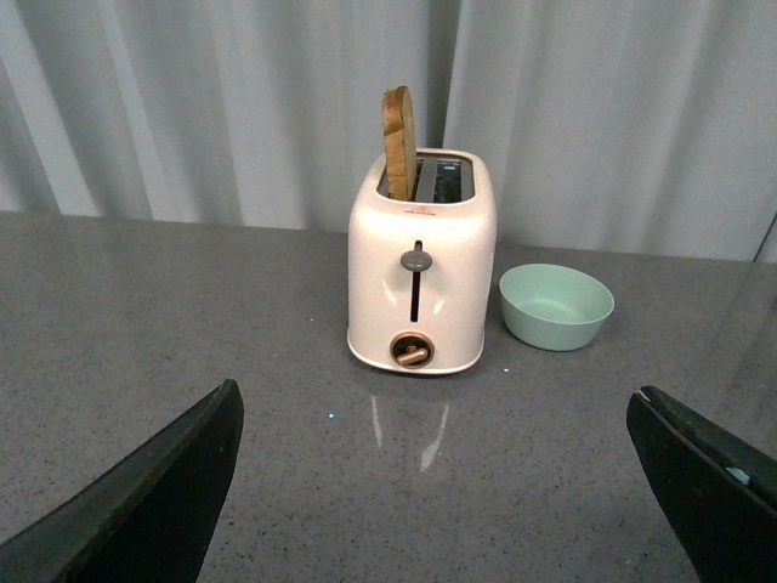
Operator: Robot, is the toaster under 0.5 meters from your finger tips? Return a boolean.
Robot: true
